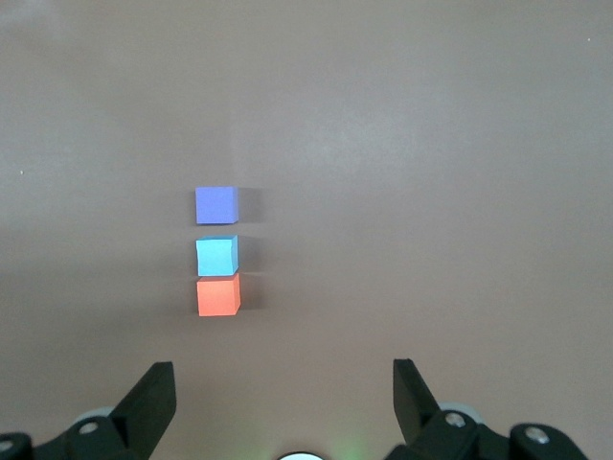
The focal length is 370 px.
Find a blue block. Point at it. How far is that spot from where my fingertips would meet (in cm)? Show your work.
Where the fingertips would meet: at (284, 366), depth ≈ 16.4 cm
Blue block: at (217, 251), depth ≈ 62.5 cm
Ahead = object depth - fingertip depth = 62.5 - 16.4 = 46.1 cm
Right of the fingertips ≈ -14.3 cm
Down from the fingertips ≈ -2.6 cm
Distance = sqrt(ahead^2 + right^2 + down^2) = sqrt(46.1^2 + (-14.3)^2 + (-2.6)^2) = 48.3 cm
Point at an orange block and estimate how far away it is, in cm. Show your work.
Position in the image: (217, 291)
Edges: (197, 296), (239, 294)
Size in pixels = sqrt((239 - 197)^2 + (296 - 294)^2) = 42 px
Physical size ≈ 7.0 cm
Depth = focal length * physical size / size in pixels = 370 * 7.0 / 42 = 61.7 cm
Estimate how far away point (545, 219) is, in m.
0.688
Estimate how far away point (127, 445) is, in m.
0.088
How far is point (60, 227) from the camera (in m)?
0.668
